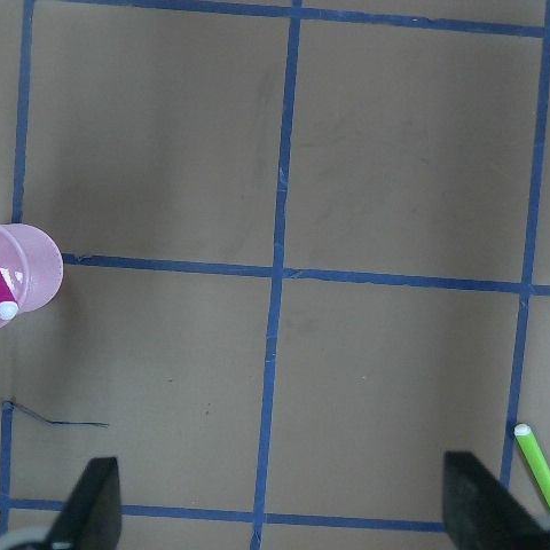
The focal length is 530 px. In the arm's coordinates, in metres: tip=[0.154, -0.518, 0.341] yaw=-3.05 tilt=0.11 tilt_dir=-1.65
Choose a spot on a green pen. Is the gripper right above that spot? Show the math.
Green pen: pixel (525, 435)
Going straight down, the gripper lands at: (246, 335)
Gap right in the picture ≈ 0.263 m
Gap up in the picture ≈ -0.100 m
Picture right, in the arm's axes = (cos(yaw), sin(yaw)) = (cos(-3.05), sin(-3.05)) = (-0.996, -0.091)
Picture up, in the arm's axes = (-sin(yaw), cos(yaw)) = (0.091, -0.996)
Move = gap right × picture right + gap up × picture up = 0.263 × (-0.996, -0.091) + (-0.100) × (0.091, -0.996) = (-0.271, 0.076) m
Goal = tip + move = (0.154, -0.518) + (-0.271, 0.076) = (-0.117, -0.442) m
Distance to move = √((-0.271)² + 0.076²) = 0.281 m
Lined up (within 0.02 m)? 0.281 ≥ 0.02, so no
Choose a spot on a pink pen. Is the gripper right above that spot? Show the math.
Pink pen: pixel (5, 304)
Going straight down, the gripper lands at: (246, 335)
Gap right in the picture ≈ -0.178 m
Gap up in the picture ≈ 0.040 m
Picture right, in the arm's axes = (cos(yaw), sin(yaw)) = (cos(-3.05), sin(-3.05)) = (-0.996, -0.091)
Picture up, in the arm's axes = (-sin(yaw), cos(yaw)) = (0.091, -0.996)
Move = gap right × picture right + gap up × picture up = -0.178 × (-0.996, -0.091) + 0.040 × (0.091, -0.996) = (0.181, -0.024) m
Goal = tip + move = (0.154, -0.518) + (0.181, -0.024) = (0.335, -0.542) m
Distance to move = √(0.181² + (-0.024)²) = 0.183 m
Lined up (within 0.02 m)? 0.183 ≥ 0.02, so no
